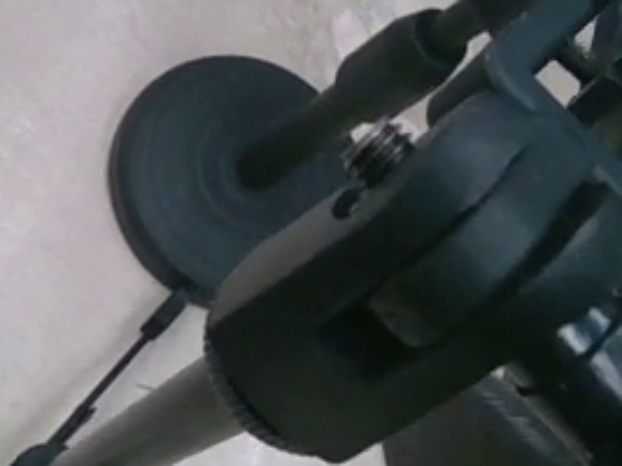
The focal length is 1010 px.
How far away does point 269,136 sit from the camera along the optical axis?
0.390 m

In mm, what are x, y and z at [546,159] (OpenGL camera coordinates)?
(20, 7, -92)

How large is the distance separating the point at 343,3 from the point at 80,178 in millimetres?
166

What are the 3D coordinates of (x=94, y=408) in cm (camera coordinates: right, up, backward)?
(-8.0, -6.4, -36.6)

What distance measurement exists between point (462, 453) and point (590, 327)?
0.092ft

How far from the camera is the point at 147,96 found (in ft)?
1.333

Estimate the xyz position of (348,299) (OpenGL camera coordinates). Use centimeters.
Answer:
(0.3, -0.6, -9.4)

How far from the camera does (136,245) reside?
39.2 centimetres

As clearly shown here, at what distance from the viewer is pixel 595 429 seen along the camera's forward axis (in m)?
0.090

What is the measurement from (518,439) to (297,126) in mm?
274

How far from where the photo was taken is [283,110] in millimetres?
429

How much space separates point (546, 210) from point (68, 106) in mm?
336

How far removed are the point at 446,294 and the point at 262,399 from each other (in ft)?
0.083

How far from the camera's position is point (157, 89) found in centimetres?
40.8

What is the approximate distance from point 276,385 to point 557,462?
0.088ft

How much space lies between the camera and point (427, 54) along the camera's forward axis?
30.2 cm

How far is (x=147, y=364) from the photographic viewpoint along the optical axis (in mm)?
384

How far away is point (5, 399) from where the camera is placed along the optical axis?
35.5 centimetres
